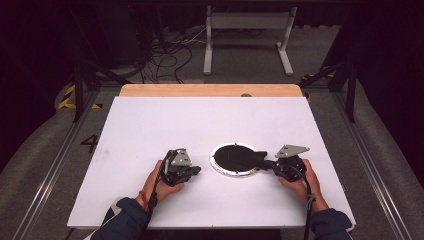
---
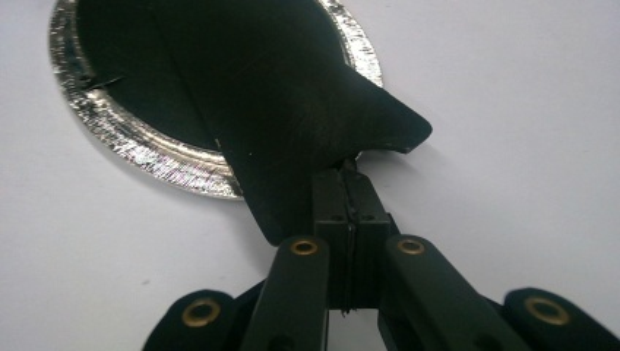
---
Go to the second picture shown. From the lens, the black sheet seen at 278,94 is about 12 centimeters away.
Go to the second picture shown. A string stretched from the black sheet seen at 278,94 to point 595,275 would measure 13 centimeters.
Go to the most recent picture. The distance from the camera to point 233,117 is 11 centimeters.
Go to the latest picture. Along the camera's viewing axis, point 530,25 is 17 centimeters out.
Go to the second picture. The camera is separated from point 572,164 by 13 centimeters.
